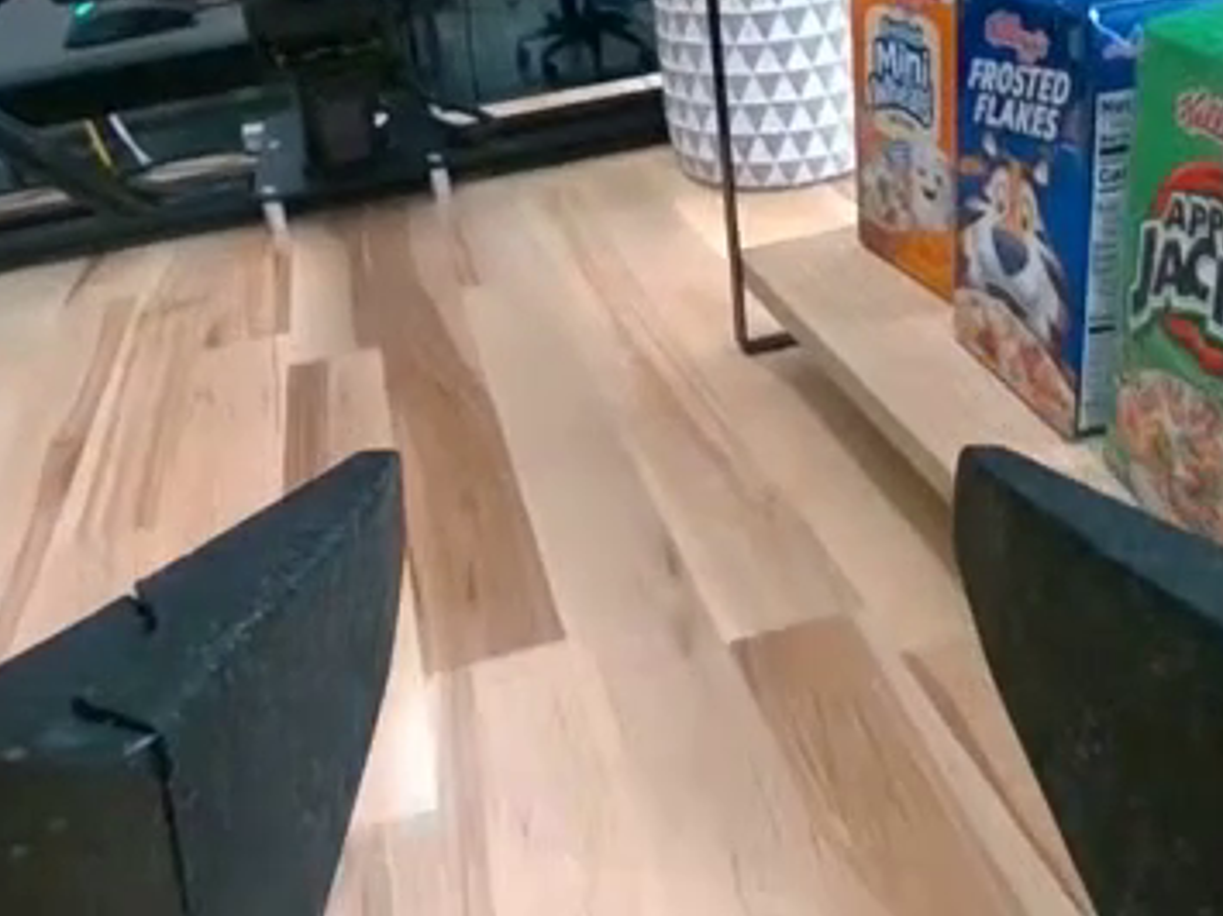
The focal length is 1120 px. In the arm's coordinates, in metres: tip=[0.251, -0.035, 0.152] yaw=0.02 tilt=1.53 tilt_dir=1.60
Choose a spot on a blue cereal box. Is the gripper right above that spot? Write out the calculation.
Blue cereal box: pixel (1059, 12)
Going straight down, the gripper lands: below the picture
Offset right in the picture ≈ 0.111 m
Offset up in the picture ≈ 0.200 m
Picture right, in the arm's axes = (cos(yaw), sin(yaw)) = (cos(0.02), sin(0.02)) = (1.000, 0.020)
Picture up, in the arm's axes = (-sin(yaw), cos(yaw)) = (-0.020, 1.000)
Move = offset right × picture right + offset up × picture up = 0.111 × (1.000, 0.020) + 0.200 × (-0.020, 1.000) = (0.107, 0.202) m
New position = tip + move = (0.251, -0.035) + (0.107, 0.202) = (0.358, 0.167) m
Distance to move = √(0.107² + 0.202²) = 0.229 m
Lined up (within 0.02 m)? 0.229 ≥ 0.02, so no
